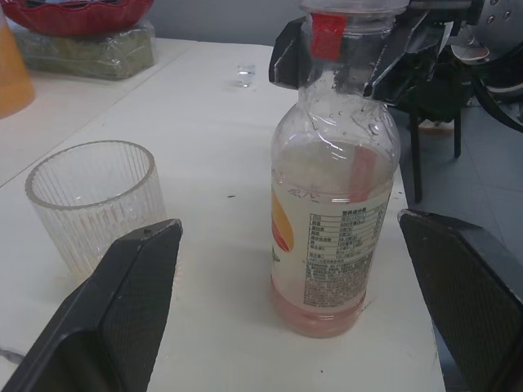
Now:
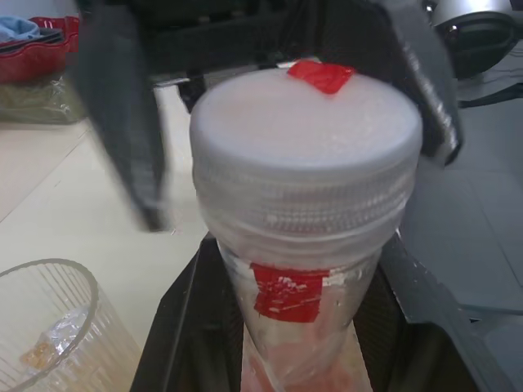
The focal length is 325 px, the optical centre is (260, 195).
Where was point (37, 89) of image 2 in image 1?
[93, 44]
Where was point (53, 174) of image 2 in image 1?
[102, 116]
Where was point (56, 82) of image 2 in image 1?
[111, 40]
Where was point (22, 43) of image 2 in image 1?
[87, 2]
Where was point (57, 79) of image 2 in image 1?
[112, 37]
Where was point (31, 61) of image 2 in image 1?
[93, 18]
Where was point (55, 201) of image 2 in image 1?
[103, 136]
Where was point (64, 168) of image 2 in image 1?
[111, 113]
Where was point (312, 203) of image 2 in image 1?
out of view
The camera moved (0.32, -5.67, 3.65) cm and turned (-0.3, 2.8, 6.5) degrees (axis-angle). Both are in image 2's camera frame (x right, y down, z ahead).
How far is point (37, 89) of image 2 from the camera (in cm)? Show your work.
In image 1: (93, 44)
Lens distortion: small
Corrected for the turn = (93, 44) rotated by (0.3, -2.8, -6.5) degrees = (55, 59)
Shift in y = 59 - 89 = -30 px
Pixels from centre = 59 - 195 = -136 px
Depth = (focal length * move down - pixels from centre * move ahead) / shift = (325 * (-5.67) - (-136) * 3.65) / (-30) = (-1842.75 - (-496.4)) / (-30) = -1346.35 / (-30) = 44.9 cm
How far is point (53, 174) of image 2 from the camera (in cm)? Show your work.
In image 1: (102, 116)
Lens distortion: small
Corrected for the turn = (102, 116) rotated by (0.3, -2.8, -6.5) degrees = (73, 132)
Shift in y = 132 - 174 = -42 px
Pixels from centre = 132 - 195 = -63 px
Depth = (focal length * move down - pixels from centre * move ahead) / shift = (325 * (-5.67) - (-63) * 3.65) / (-42) = (-1842.75 - (-229.95)) / (-42) = -1612.8 / (-42) = 38.4 cm
